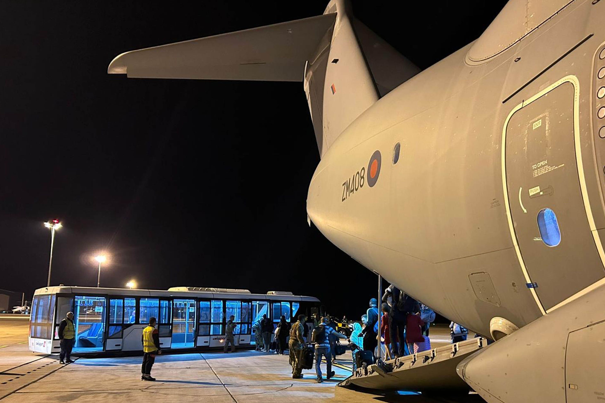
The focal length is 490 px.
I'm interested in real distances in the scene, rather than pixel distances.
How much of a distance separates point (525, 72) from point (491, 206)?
3.20 ft

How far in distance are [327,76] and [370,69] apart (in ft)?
4.15

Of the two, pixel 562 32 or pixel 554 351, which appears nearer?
pixel 554 351

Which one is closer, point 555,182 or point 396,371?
point 555,182

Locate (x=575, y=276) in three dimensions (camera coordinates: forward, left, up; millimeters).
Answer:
(3017, -1671, -458)

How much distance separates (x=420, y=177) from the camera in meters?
4.28

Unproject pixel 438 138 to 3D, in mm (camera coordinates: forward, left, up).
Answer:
(4152, -1145, 530)

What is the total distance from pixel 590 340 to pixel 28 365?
12516 mm

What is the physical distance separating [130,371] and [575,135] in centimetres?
1081

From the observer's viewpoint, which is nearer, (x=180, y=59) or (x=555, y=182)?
(x=555, y=182)

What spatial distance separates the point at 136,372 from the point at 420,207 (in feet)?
29.8

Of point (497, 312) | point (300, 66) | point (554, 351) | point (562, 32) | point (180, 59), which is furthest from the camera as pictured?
point (300, 66)

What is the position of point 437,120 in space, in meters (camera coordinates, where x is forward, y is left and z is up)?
(4.28, -1.17, 0.71)

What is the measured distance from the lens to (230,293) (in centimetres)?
1692

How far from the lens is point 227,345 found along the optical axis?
634 inches

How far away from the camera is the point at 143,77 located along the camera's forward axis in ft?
25.1

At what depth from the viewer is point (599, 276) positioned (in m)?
2.86

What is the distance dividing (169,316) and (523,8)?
13.9 meters

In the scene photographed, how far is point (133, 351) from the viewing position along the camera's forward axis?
47.7 feet

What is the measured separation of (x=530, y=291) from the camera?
3.43 metres

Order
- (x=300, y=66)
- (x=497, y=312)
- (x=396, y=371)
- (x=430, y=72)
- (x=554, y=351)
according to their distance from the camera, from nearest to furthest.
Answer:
(x=554, y=351) → (x=497, y=312) → (x=430, y=72) → (x=396, y=371) → (x=300, y=66)

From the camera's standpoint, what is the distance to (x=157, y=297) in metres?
15.3

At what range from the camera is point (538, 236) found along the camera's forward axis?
321cm
